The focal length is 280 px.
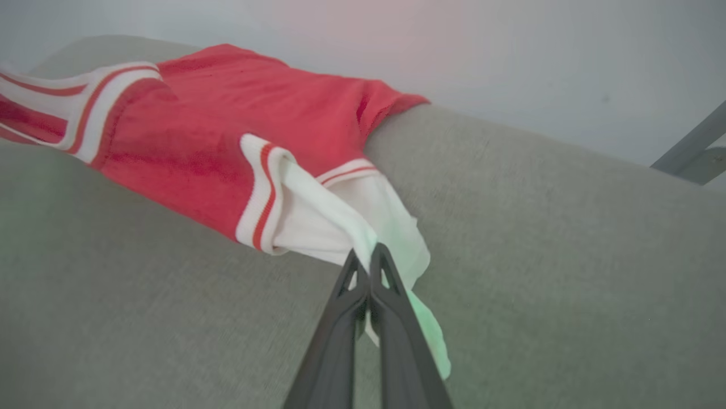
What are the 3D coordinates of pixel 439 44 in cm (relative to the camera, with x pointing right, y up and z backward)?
(9.7, 19.8, -34.7)

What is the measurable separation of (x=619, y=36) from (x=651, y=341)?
283 mm

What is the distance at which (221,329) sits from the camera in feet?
0.643

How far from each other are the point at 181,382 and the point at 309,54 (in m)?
0.429

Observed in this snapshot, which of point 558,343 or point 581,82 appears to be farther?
point 581,82

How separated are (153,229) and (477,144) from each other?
30.9 cm

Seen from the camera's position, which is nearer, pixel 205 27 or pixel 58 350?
pixel 58 350

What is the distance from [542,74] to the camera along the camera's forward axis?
32.6 cm

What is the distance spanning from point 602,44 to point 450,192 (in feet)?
0.775

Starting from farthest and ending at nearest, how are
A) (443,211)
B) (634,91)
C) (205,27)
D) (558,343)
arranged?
(205,27)
(634,91)
(443,211)
(558,343)

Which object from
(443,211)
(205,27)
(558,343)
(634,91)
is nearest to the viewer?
(558,343)

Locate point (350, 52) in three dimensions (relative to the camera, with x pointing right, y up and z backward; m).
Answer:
(-0.015, 0.216, -0.400)

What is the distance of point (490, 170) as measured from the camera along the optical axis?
0.254 meters

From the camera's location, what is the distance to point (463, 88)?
1.248 feet

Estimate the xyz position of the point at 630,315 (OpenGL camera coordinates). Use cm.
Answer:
(18.7, -7.8, -18.7)

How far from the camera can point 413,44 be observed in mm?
358

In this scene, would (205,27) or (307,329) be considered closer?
(307,329)

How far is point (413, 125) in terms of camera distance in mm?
291

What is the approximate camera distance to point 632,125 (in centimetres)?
33.4

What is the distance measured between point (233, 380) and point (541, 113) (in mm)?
441

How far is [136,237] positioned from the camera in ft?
0.792

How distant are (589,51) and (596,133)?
119 millimetres

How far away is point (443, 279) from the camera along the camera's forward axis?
0.659 feet
